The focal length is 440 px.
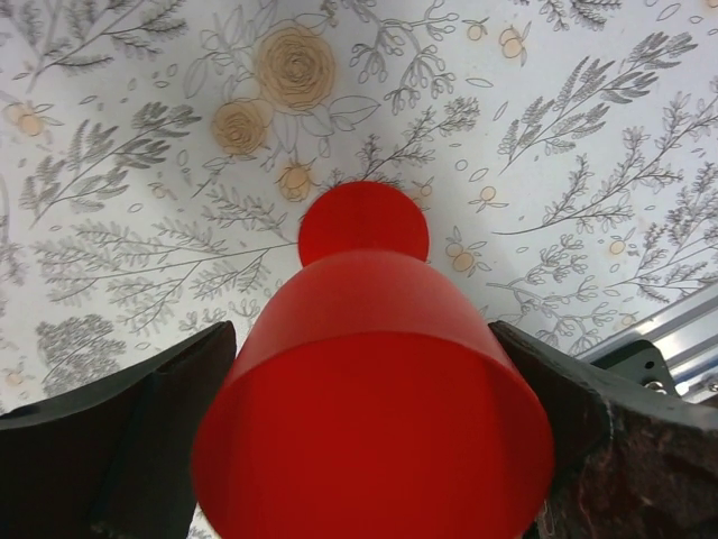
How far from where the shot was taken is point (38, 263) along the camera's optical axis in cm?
24.8

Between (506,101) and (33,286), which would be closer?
(506,101)

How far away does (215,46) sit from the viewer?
0.209 metres

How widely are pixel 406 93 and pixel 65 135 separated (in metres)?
0.175

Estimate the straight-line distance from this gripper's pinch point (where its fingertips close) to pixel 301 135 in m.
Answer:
0.124

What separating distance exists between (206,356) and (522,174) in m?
0.194

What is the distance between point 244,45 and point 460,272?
16.8 cm

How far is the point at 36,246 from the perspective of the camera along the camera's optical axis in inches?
9.61

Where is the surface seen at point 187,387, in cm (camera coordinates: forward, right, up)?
(10.8, -4.3, -2.8)

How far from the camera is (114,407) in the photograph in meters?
0.079

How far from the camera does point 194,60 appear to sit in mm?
211

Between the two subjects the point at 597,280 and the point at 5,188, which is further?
the point at 597,280

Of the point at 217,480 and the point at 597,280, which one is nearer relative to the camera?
the point at 217,480

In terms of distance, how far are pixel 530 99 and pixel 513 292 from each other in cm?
11.1

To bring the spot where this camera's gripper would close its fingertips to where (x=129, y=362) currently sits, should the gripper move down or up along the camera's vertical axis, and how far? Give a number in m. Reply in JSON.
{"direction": "down", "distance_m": 0.037}

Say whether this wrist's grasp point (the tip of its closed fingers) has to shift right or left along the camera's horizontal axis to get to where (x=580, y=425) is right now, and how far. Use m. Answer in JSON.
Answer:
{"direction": "right", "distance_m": 0.043}

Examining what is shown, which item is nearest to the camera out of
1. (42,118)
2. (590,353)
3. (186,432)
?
(186,432)

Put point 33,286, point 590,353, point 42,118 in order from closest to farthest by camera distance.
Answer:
point 42,118
point 33,286
point 590,353

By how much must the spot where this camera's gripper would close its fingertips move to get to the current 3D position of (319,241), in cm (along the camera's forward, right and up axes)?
(9.8, -2.4, 3.7)

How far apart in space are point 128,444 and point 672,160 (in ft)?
0.941

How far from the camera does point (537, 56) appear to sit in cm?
21.8

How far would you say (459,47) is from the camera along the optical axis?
8.45 inches

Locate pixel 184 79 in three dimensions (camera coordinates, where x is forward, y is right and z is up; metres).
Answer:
(0.214, -0.088, 0.096)

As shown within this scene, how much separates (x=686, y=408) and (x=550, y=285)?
0.204m

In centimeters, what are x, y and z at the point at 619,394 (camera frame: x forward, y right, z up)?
(8.4, 4.9, -2.3)

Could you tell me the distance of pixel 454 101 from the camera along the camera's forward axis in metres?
0.225

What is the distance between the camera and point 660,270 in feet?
0.886
